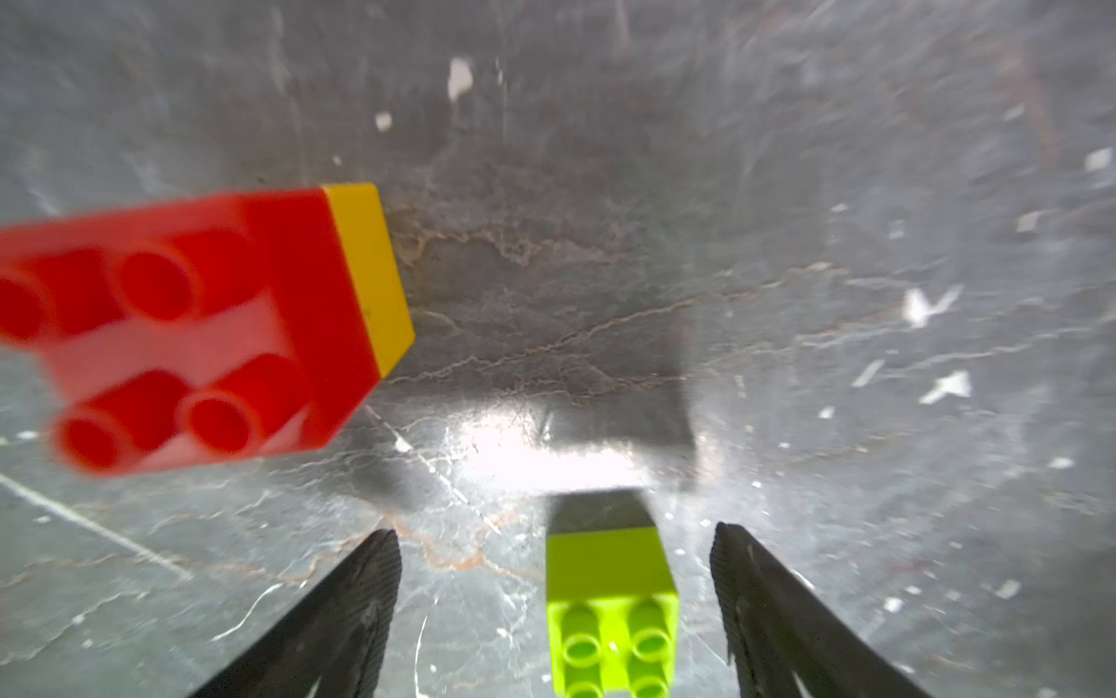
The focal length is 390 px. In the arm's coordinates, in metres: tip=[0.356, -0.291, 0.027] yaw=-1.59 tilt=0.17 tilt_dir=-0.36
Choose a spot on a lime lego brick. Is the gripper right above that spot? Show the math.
Lime lego brick: at (609, 604)
Where the gripper would land: (554, 518)
Offset right in the image ≈ 0.012 m
Offset up in the image ≈ -0.007 m
Image right, in the arm's axes = (cos(yaw), sin(yaw)) = (cos(-1.59), sin(-1.59)) = (-0.019, -1.000)
Image up, in the arm's axes = (-sin(yaw), cos(yaw)) = (1.000, -0.019)
Move = offset right · image right + offset up · image up = 0.012 · (-0.019, -1.000) + (-0.007) · (1.000, -0.019) = (-0.007, -0.012) m
Target = tip + move = (0.356, -0.291) + (-0.007, -0.012) = (0.349, -0.303) m
Length of the move = √((-0.007)² + (-0.012)²) = 0.014 m
Lined up (within 0.02 m)? 0.014 < 0.02, so yes
